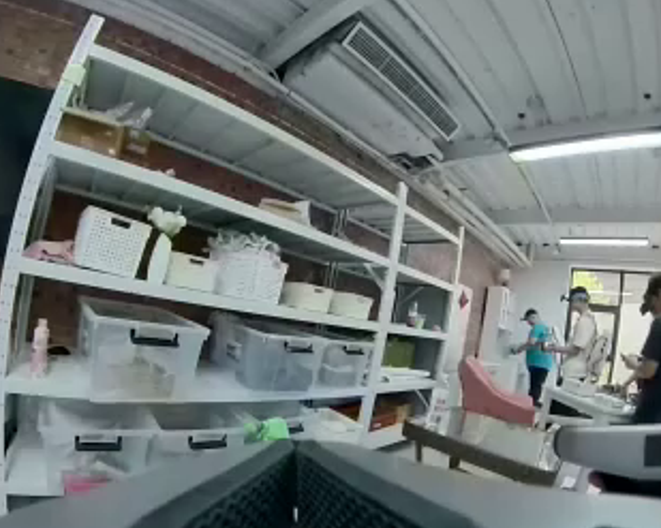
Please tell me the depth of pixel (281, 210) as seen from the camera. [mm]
That's 1589 mm.
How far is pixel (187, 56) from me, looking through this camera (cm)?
Estimated at 177.6 cm.
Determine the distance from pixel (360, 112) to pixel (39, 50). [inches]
I get 85.2 in.
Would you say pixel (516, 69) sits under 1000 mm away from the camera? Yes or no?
no
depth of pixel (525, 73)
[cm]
It's roughly 210.1 cm from the lens.
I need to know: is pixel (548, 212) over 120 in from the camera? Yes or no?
yes
